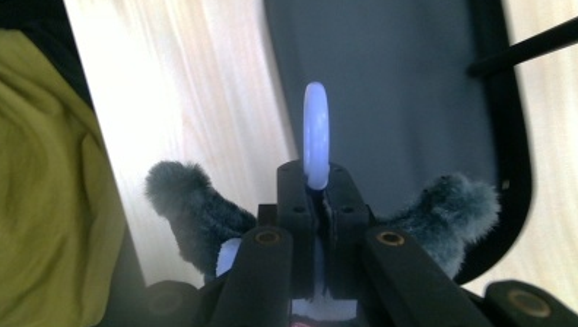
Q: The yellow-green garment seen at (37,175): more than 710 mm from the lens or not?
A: no
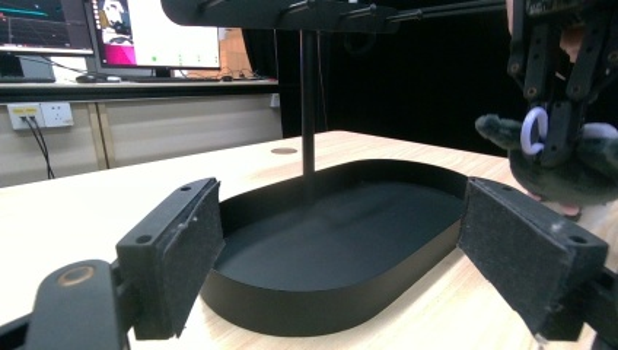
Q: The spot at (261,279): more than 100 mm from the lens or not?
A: yes
